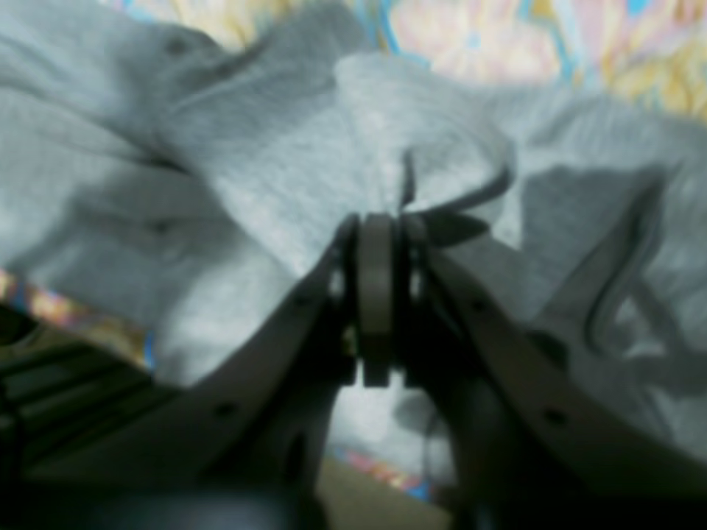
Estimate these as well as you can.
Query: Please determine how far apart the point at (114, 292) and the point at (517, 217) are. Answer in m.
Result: 0.187
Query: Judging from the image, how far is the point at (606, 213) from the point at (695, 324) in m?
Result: 0.060
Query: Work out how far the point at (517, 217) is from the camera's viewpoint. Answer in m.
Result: 0.162
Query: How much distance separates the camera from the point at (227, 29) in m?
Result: 0.209
